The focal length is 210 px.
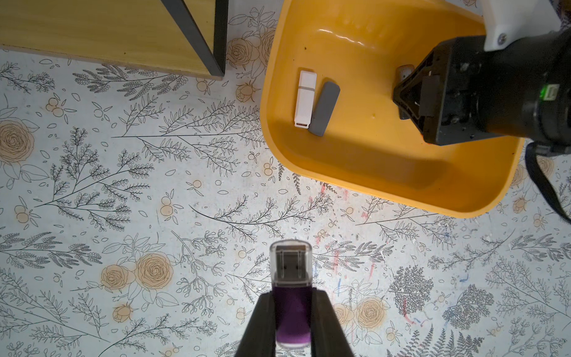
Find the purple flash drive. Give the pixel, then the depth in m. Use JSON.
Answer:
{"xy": [291, 285], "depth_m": 0.078}

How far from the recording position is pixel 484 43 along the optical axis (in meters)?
0.135

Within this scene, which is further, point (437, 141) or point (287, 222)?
point (287, 222)

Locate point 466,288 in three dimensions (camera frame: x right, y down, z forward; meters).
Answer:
(0.238, 0.136, 0.270)

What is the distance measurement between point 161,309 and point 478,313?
1.318 ft

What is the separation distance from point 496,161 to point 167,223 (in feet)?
1.163

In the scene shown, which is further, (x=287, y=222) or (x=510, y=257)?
(x=510, y=257)

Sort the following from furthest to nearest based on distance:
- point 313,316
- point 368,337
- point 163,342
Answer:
point 368,337 → point 163,342 → point 313,316

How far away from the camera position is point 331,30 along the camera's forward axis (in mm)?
220

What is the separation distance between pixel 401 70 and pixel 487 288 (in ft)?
0.952

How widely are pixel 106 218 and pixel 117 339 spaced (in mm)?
128

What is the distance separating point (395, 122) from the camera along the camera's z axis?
23.7cm

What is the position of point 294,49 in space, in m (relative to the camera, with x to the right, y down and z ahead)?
(0.010, -0.125, 0.218)

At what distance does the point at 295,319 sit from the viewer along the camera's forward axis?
73mm

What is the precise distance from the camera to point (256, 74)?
0.220m

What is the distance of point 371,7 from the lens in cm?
18.5

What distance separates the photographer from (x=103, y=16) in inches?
7.63

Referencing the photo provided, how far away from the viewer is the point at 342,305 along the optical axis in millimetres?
255
